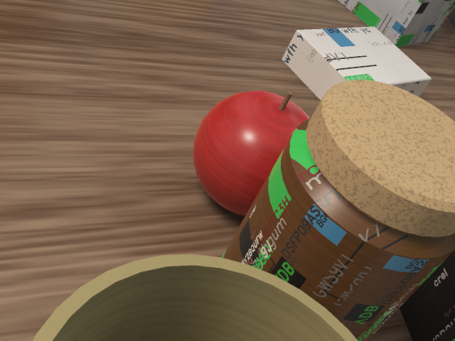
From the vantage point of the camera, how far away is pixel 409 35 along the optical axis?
0.545 metres

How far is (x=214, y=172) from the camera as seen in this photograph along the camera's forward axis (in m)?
0.290

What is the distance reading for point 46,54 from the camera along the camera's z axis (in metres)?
0.358

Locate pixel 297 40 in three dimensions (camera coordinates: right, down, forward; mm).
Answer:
(50, -93, 439)

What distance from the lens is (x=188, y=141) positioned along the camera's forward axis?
348mm

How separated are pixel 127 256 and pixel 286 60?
0.751 feet

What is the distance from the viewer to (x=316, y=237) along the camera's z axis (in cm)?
19.0

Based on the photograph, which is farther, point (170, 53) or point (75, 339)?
point (170, 53)

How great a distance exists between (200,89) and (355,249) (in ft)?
0.740

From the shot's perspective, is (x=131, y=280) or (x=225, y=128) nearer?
(x=131, y=280)

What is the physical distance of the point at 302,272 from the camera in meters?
0.198

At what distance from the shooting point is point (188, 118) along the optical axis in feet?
1.192

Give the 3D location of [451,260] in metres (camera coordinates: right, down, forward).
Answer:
(0.103, 0.041, 0.284)

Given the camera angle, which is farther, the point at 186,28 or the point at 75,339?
the point at 186,28

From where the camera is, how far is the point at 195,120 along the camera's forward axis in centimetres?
36.5

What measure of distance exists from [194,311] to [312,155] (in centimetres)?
6.9

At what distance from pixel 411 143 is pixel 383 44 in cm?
30.2
